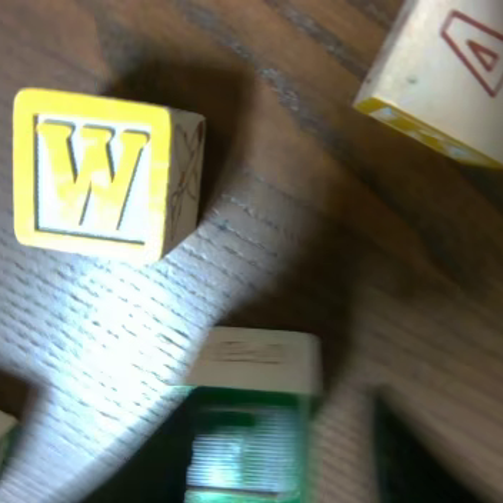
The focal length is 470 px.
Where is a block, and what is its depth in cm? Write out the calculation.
Pixel: (107, 150)
Edge pixels: (92, 254), (114, 98)
Size in pixels = √((114 − 92)² + (254 − 98)²) = 158 px
True size ≈ 2.9 cm
Distance = focal length × true size / size in pixels = 470 × 2.9 / 158 = 8.6 cm
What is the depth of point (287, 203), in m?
0.116
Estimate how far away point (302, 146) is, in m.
0.112
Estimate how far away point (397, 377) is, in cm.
12.5
